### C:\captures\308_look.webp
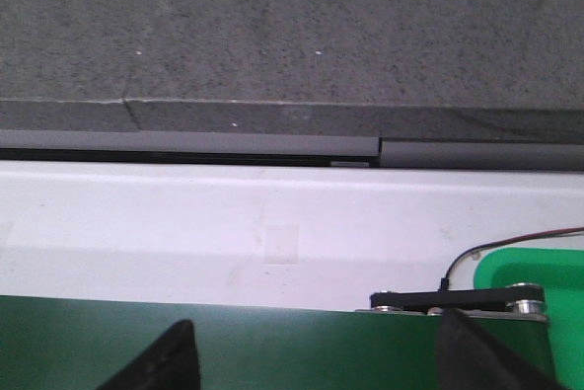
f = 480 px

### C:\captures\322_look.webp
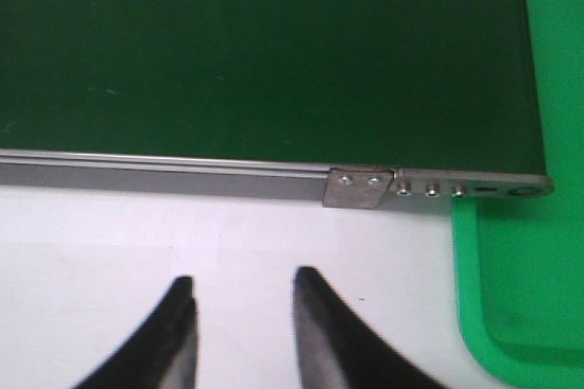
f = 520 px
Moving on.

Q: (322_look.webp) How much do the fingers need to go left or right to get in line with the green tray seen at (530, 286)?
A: right: 16.7 centimeters
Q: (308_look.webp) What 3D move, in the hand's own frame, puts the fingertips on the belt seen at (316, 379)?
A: left: 0.1 centimeters; down: 13.2 centimeters; forward: 15.4 centimeters
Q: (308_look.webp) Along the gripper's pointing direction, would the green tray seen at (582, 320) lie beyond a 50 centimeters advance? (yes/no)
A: no
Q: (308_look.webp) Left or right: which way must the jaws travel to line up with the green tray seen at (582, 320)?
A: right
